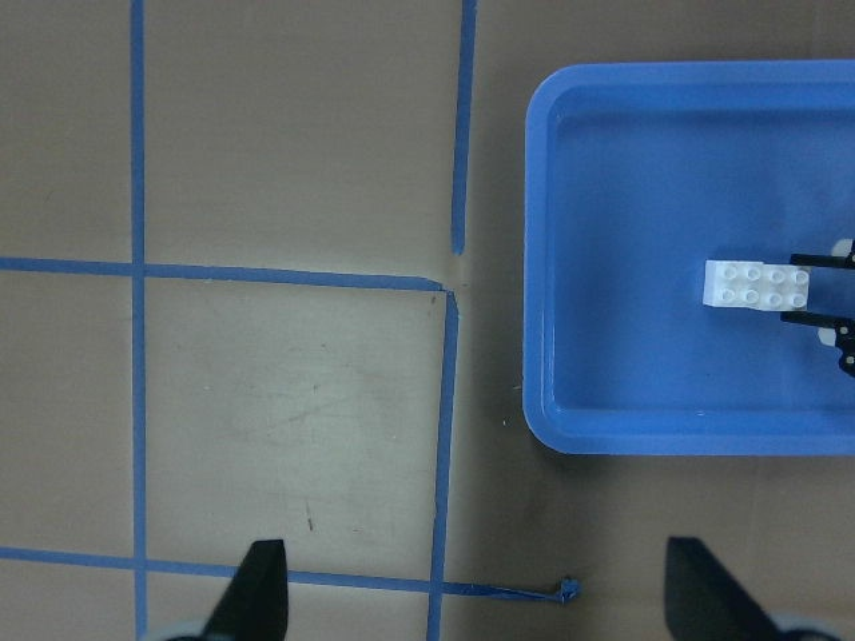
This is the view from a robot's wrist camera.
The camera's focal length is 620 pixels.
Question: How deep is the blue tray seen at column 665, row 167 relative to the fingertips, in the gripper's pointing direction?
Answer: 29.7cm

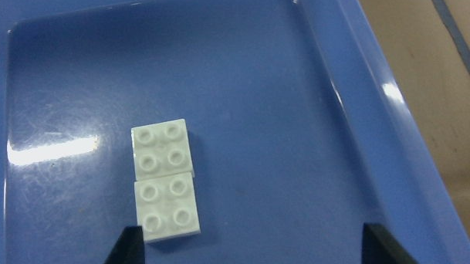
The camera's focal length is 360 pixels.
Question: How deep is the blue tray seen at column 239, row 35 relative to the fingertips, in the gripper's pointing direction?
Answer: 11.1cm

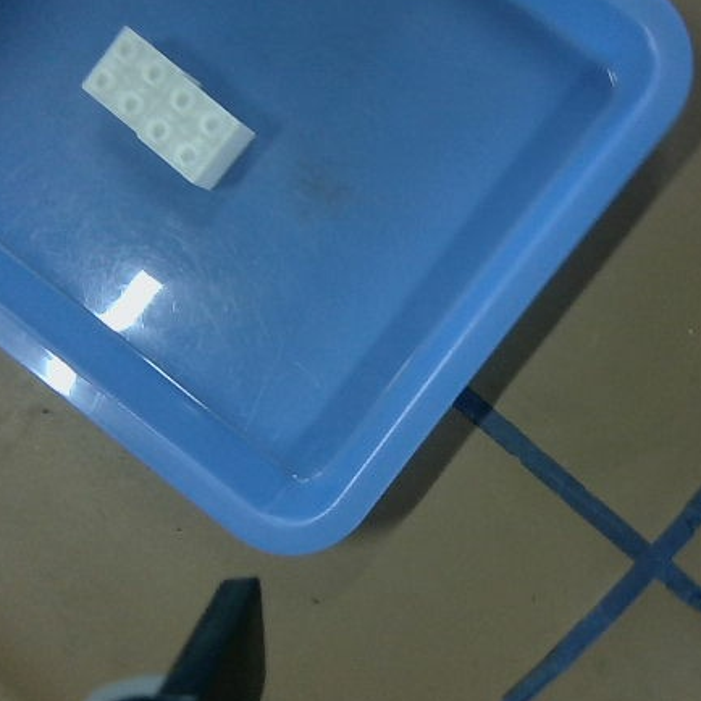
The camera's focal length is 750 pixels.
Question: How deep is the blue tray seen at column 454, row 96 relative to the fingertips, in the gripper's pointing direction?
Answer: 16.5cm

